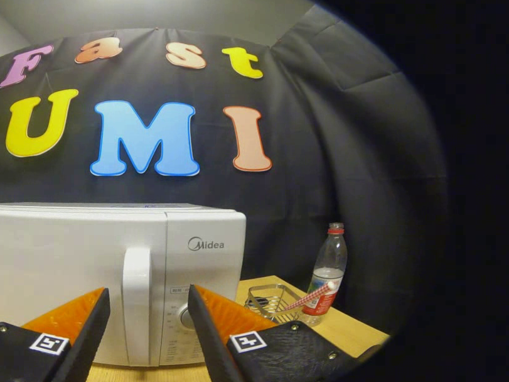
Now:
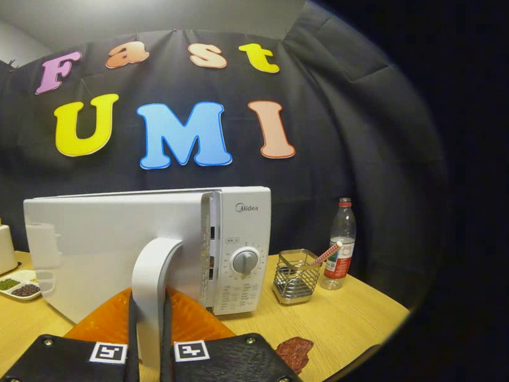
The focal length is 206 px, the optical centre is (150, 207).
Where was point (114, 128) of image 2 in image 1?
[68, 127]
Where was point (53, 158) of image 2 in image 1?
[1, 158]
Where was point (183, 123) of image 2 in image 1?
[146, 124]
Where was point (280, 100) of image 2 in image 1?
[260, 108]
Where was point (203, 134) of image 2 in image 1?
[168, 139]
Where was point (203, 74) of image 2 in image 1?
[177, 74]
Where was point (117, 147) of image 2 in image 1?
[68, 148]
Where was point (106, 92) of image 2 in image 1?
[67, 87]
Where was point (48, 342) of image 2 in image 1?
on the gripper
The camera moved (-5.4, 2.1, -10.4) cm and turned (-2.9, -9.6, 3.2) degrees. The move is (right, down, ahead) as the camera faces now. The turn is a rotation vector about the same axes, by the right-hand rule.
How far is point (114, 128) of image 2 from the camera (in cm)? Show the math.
Same point in image 1: (68, 127)
Lens distortion: too large to triangulate
Depth by eye: about 74.2 cm
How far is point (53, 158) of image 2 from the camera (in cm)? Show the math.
Same point in image 1: (1, 158)
Lens distortion: too large to triangulate
Depth by eye: about 77.2 cm
